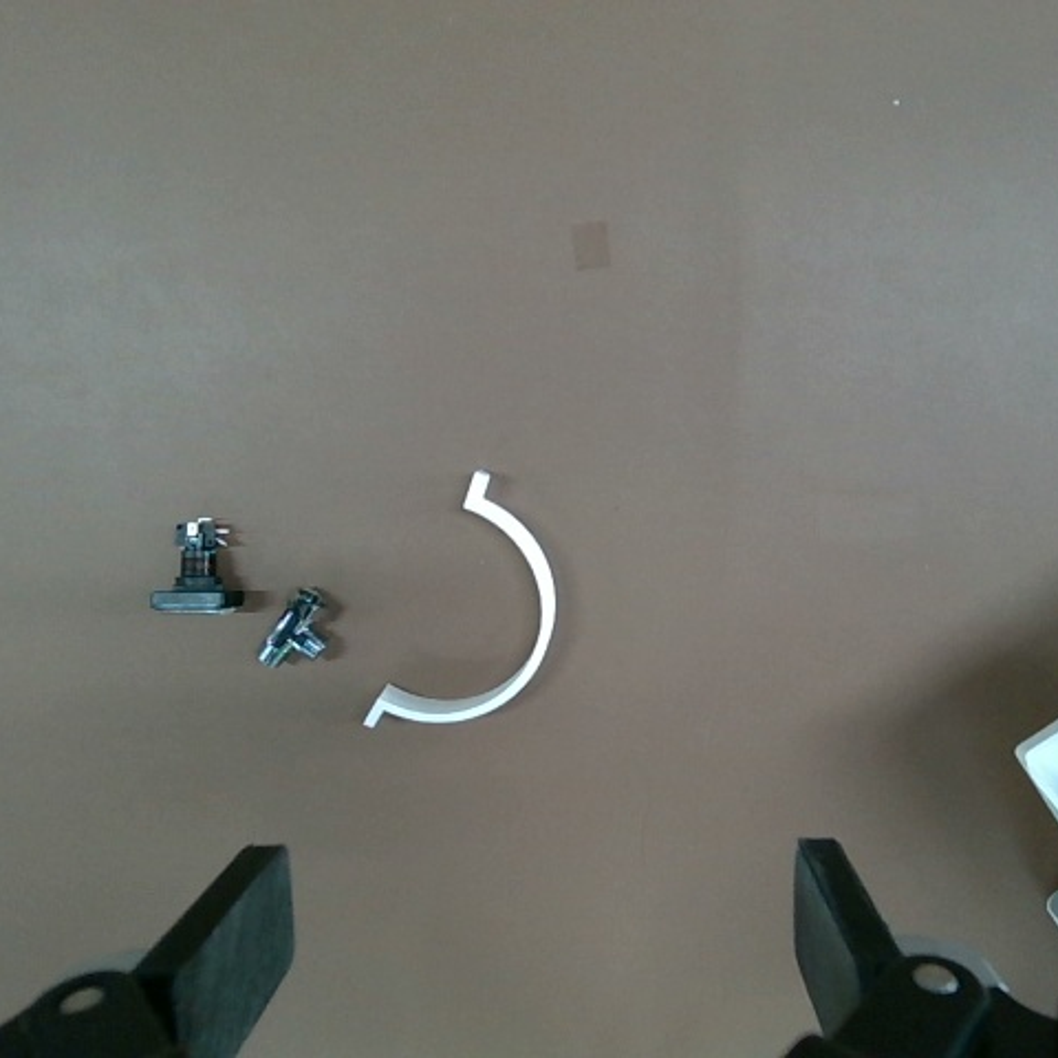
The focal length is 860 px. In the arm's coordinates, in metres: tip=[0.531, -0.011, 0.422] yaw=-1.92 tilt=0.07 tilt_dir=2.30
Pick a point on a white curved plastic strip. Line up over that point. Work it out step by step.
White curved plastic strip: at (430, 710)
Where the gripper would land: (608, 535)
Error right in the image ≈ -0.126 m
Error up in the image ≈ -0.119 m
Image right, in the arm's axes = (cos(yaw), sin(yaw)) = (cos(-1.92), sin(-1.92)) = (-0.342, -0.940)
Image up, in the arm's axes = (-sin(yaw), cos(yaw)) = (0.940, -0.342)
Move = error right × image right + error up × image up = -0.126 × (-0.342, -0.940) + (-0.119) × (0.940, -0.342) = (-0.069, 0.159) m
Goal = tip + move = (0.531, -0.011) + (-0.069, 0.159) = (0.462, 0.148) m
Length of the move = √((-0.069)² + 0.159²) = 0.173 m
Lined up already (within 0.02 m)? 0.173 ≥ 0.02, so no
